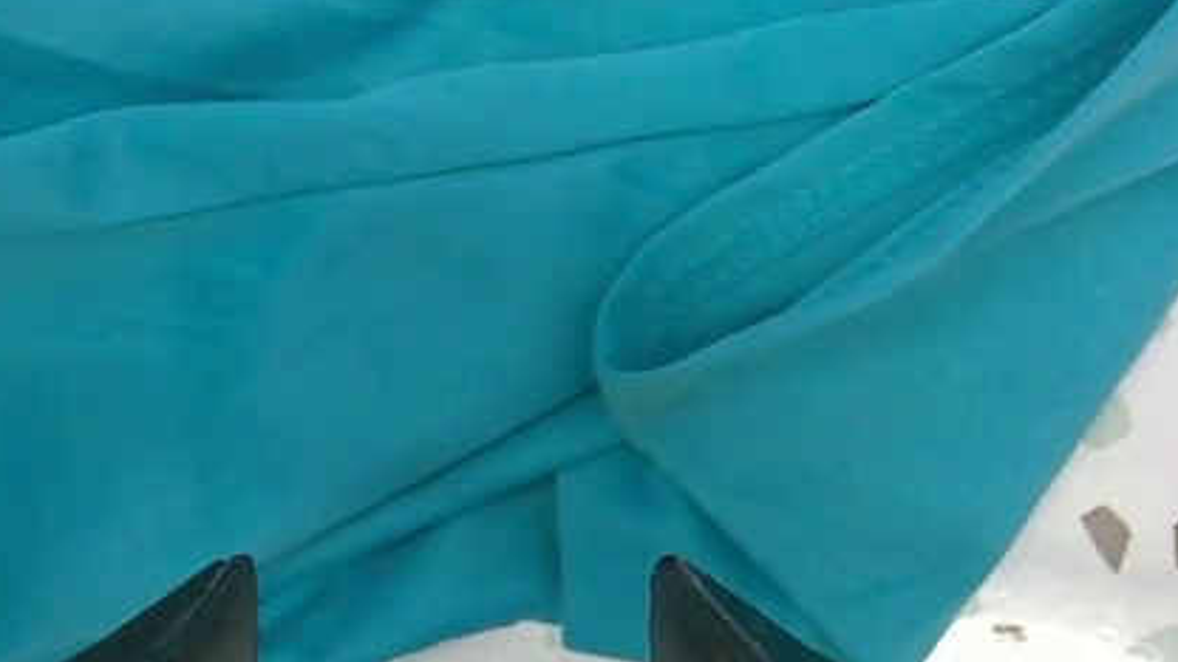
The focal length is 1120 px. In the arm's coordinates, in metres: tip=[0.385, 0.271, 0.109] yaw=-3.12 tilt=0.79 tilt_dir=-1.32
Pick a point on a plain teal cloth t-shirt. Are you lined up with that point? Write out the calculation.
Plain teal cloth t-shirt: pixel (454, 190)
Where the gripper would land, going straight down: (544, 498)
Gap right in the image ~ -0.015 m
Gap up in the image ~ 0.059 m
Image right, in the arm's axes = (cos(yaw), sin(yaw)) = (cos(-3.12), sin(-3.12)) = (-1.000, -0.022)
Image up, in the arm's axes = (-sin(yaw), cos(yaw)) = (0.022, -1.000)
Move = gap right * image right + gap up * image up = -0.015 * (-1.000, -0.022) + 0.059 * (0.022, -1.000) = (0.016, -0.059) m
Goal = tip + move = (0.385, 0.271) + (0.016, -0.059) = (0.401, 0.212) m
Distance to move = sqrt(0.016**2 + (-0.059)**2) = 0.061 m
Lined up (within 0.02 m)? 0.061 >= 0.02, so no
